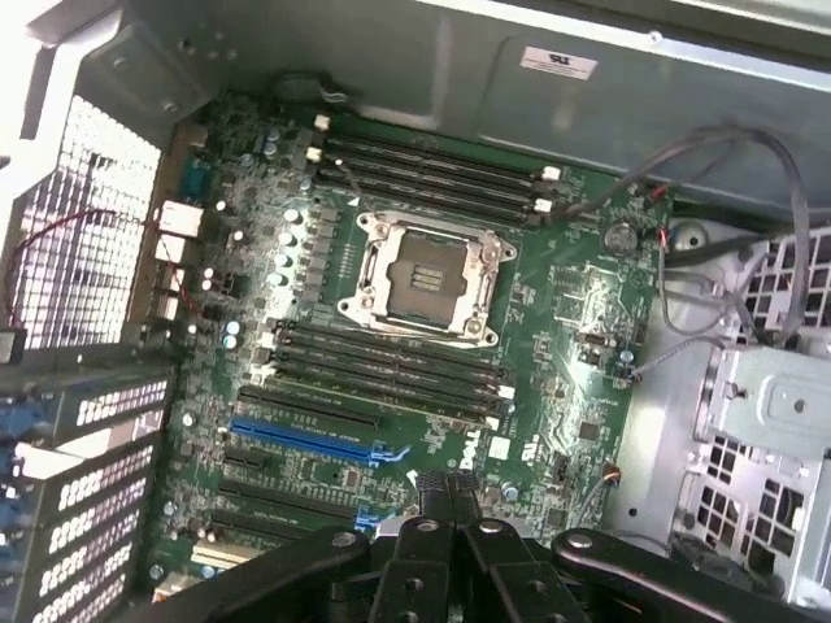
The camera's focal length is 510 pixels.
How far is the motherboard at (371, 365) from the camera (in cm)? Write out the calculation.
Actual span ~ 28.9 cm
Endpoints: (182, 334), (627, 407)
Span in the image = sqrt((627 - 182)**2 + (407 - 334)**2) = 451 px
Distance from the camera = focal length * actual span / span in the image = 510 * 28.9 / 451 = 32.7 cm
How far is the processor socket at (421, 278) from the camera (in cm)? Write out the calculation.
Actual span ~ 8.4 cm
Endpoints: (361, 266), (492, 293)
Span in the image = sqrt((492 - 361)**2 + (293 - 266)**2) = 134 px
Distance from the camera = focal length * actual span / span in the image = 510 * 8.4 / 134 = 32.0 cm
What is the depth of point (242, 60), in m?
0.285
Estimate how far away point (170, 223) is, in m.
0.299
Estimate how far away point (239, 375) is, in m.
0.327
